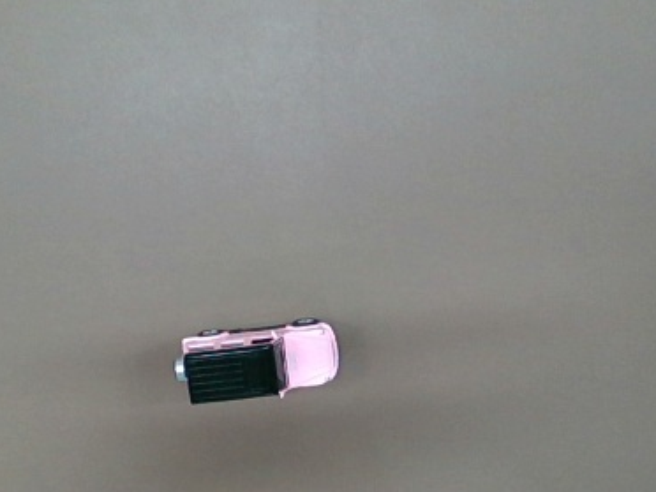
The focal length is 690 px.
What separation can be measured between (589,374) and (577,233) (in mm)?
122

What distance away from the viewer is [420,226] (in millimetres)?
569

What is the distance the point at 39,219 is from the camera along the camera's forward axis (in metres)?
0.548

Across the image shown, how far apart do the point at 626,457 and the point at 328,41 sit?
43.6 centimetres

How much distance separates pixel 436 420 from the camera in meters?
0.589

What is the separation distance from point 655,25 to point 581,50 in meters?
0.060

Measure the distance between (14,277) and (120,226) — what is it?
100 mm

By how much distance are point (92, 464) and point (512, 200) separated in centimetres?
42.2

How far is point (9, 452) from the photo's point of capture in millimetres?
568

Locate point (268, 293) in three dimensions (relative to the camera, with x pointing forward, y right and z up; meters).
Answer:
(0.568, -0.050, -0.040)

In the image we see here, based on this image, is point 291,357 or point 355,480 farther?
point 355,480

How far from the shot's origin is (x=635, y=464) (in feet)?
1.983

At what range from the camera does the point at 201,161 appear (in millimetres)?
552

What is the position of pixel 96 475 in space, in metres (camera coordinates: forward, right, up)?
(0.576, -0.204, -0.202)

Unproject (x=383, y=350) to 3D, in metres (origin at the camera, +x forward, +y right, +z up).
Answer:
(0.580, 0.046, -0.088)

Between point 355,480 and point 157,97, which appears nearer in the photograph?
point 157,97

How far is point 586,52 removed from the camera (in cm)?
56.1

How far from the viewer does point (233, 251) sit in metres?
0.562

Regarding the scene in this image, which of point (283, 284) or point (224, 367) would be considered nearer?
point (224, 367)

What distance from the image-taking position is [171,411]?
574mm

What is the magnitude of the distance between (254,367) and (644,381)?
1.100 feet
